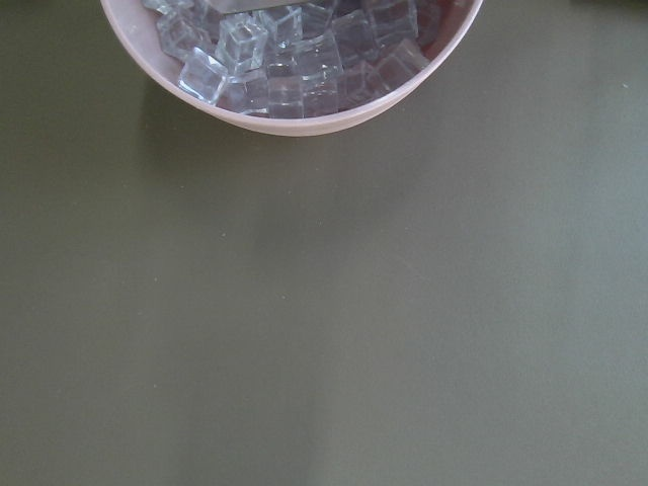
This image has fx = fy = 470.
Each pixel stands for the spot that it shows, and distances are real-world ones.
How far are the spot at pixel x=221, y=228 and the spot at pixel x=432, y=357 from each other? 0.163 m
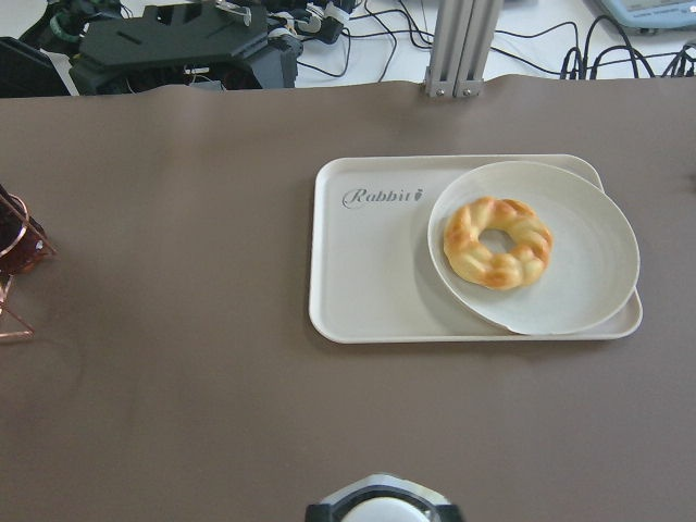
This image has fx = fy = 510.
How far are the spot at pixel x=30, y=278 and the spot at pixel x=512, y=163 from each other? 0.527 m
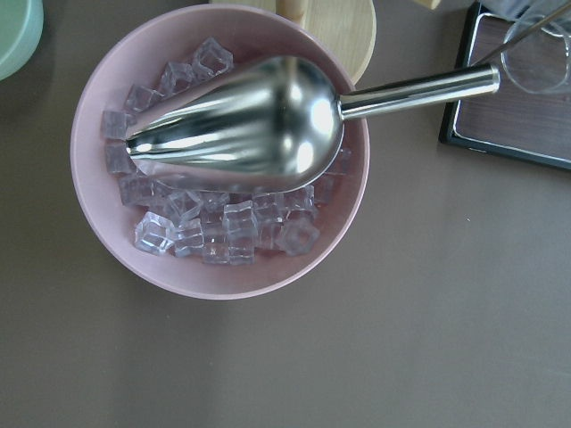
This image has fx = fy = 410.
How far are the spot at pixel x=355, y=241 and the spot at pixel x=495, y=372 from each other? 0.188 m
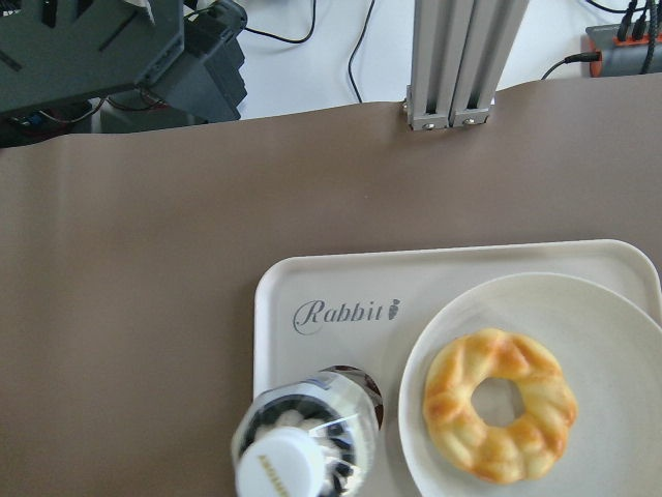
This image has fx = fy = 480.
How far are the spot at pixel x=338, y=162 and the spot at pixel x=203, y=53 from each other? 0.182 m
